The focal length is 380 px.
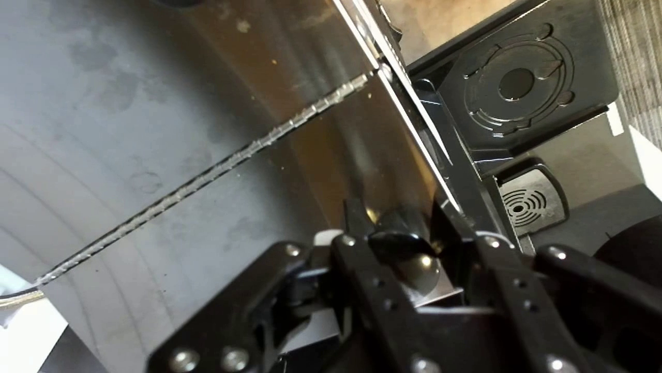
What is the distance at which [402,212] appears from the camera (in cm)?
18.0

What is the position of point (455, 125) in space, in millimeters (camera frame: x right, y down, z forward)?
(206, -102, 632)

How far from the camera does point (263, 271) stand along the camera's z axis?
110 millimetres

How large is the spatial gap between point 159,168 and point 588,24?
595mm

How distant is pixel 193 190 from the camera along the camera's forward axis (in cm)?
19.6

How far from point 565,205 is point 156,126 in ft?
2.477

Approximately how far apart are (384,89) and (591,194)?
740 mm

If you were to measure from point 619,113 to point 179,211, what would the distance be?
702mm

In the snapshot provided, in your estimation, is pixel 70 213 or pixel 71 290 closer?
pixel 70 213

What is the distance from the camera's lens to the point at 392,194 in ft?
0.585

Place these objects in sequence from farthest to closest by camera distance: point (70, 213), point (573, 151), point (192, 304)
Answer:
point (573, 151)
point (192, 304)
point (70, 213)

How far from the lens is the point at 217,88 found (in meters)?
0.163

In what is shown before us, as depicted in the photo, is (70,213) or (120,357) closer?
(70,213)

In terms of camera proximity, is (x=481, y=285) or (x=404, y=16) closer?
(x=481, y=285)

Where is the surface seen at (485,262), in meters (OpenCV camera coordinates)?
(0.048, 0.024, 0.119)

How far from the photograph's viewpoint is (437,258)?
0.171 m

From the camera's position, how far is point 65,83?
0.166m

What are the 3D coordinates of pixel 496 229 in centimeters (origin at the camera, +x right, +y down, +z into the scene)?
(14.7, 3.9, 34.0)

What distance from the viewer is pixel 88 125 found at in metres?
0.178

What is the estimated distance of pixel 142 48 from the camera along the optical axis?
154 millimetres

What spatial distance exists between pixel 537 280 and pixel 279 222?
0.128 meters

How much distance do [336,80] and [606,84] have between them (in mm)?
603

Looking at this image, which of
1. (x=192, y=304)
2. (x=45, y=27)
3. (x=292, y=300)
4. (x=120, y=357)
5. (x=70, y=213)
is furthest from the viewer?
(x=120, y=357)
